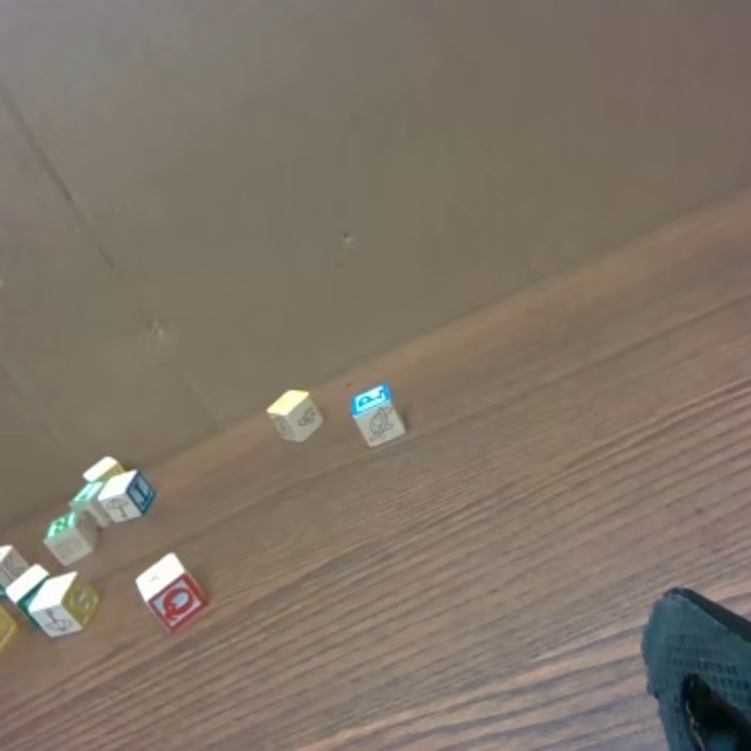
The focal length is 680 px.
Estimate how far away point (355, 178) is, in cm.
57.5
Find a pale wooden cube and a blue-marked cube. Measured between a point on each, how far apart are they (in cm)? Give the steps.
Pale wooden cube: at (376, 416), depth: about 49.3 cm
Blue-marked cube: at (130, 493), depth: about 57.5 cm
Offset in the image plane: about 21.5 cm
Depth offset = 57.5 - 49.3 = 8.2 cm
Total distance = sqrt(offset in the image plane^2 + depth offset^2) = sqrt(21.5^2 + 8.2^2) = 23.0 cm
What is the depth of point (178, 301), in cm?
61.5
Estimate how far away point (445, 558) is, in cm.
36.9
